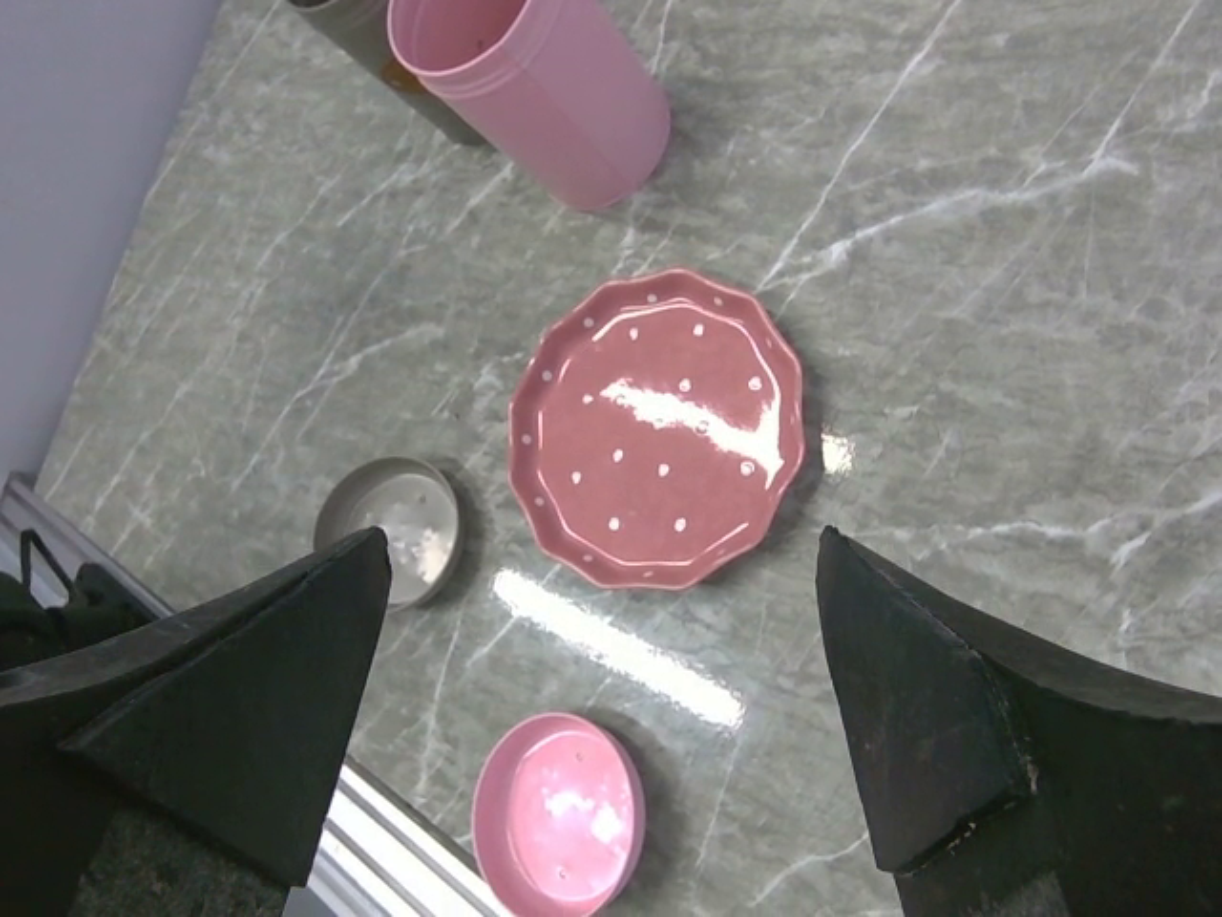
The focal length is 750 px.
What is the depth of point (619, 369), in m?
0.48
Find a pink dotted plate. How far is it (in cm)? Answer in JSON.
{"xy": [659, 444], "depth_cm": 45.8}
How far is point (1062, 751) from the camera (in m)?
0.06
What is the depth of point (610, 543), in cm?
46.1
